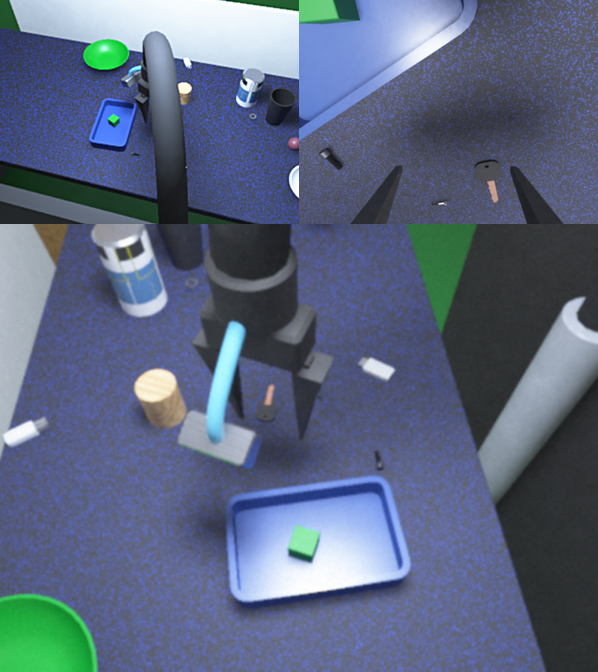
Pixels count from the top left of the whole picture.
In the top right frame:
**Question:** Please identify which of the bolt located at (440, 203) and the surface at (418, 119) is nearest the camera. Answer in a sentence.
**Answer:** In this photo, of the bolt located at (440, 203) and the surface at (418, 119), the one closer to the camera is the surface at (418, 119).

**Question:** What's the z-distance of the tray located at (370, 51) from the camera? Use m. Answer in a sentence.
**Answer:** Measured from the camera, the tray located at (370, 51) is 0.133 m away.

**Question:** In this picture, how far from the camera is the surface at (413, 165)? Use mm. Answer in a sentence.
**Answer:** Seen from the camera, the surface at (413, 165) lies at a depth of 180 mm.

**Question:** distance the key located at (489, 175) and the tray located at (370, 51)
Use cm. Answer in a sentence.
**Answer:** As the crow flies, the key located at (489, 175) to the tray located at (370, 51) is 15.0 cm.

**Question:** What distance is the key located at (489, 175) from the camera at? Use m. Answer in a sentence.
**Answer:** From the lens, the key located at (489, 175) is about 0.178 m away.

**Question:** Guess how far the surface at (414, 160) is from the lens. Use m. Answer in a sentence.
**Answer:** The camera is separated from the surface at (414, 160) by 0.177 m.

